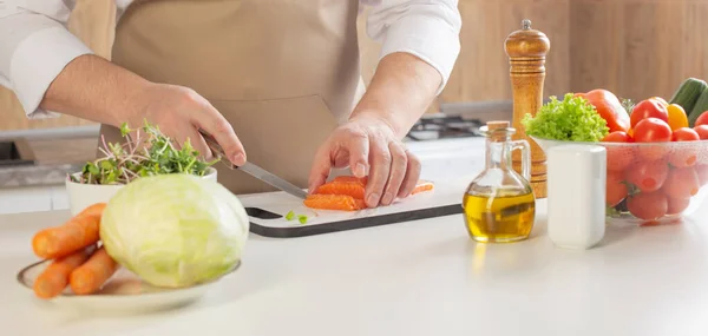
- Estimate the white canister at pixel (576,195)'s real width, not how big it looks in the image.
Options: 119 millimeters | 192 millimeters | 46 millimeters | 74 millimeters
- 74 millimeters
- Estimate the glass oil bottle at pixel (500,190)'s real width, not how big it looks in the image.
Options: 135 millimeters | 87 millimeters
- 87 millimeters
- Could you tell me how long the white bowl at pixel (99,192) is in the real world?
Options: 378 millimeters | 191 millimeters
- 191 millimeters
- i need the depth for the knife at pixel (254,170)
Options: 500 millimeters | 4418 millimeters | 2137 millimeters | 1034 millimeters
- 2137 millimeters
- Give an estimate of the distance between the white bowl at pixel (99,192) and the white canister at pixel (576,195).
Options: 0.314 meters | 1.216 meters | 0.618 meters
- 0.618 meters
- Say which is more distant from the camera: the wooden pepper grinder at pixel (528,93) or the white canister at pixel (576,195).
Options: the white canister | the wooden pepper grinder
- the wooden pepper grinder
